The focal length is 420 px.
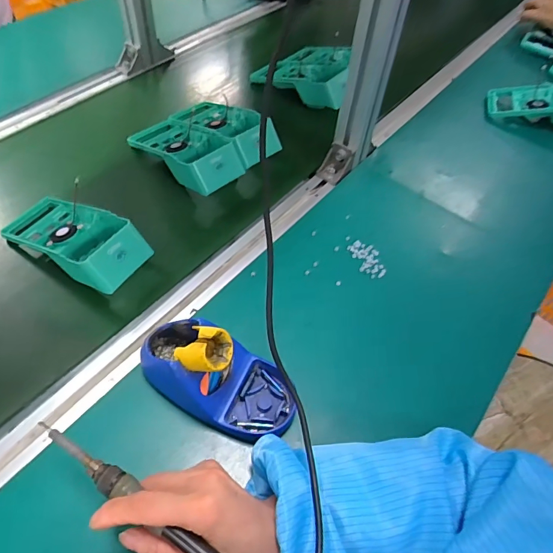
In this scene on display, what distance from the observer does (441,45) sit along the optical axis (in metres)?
1.439

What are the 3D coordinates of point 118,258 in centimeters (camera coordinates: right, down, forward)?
(-17.7, -2.0, 46.7)

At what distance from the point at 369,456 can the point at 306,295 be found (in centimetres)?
20.9

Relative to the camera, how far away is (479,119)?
2.398 ft

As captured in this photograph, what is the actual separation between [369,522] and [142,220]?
0.440 m

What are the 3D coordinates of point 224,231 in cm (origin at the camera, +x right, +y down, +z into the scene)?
(-6.9, -5.8, 55.6)

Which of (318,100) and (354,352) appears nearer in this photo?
(354,352)

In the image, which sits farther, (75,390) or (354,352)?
(354,352)

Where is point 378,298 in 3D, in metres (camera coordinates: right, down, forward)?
(0.125, 0.027, 0.523)

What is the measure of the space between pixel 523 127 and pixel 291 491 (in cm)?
71.6

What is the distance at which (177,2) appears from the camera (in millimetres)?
956

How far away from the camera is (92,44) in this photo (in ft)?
3.225

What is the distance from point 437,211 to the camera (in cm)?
59.3

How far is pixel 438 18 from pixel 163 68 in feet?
3.761

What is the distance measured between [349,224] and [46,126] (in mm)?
505

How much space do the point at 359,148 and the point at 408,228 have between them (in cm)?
13.9

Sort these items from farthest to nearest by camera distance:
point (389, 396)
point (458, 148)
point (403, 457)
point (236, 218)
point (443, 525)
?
point (458, 148), point (236, 218), point (389, 396), point (403, 457), point (443, 525)

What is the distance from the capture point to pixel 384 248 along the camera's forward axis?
55.3 centimetres

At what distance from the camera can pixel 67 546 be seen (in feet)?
1.085

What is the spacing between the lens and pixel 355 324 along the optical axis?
0.517 meters

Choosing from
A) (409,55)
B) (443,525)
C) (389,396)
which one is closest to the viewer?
(443,525)

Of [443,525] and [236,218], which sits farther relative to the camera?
[236,218]

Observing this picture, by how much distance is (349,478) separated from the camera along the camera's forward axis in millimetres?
345
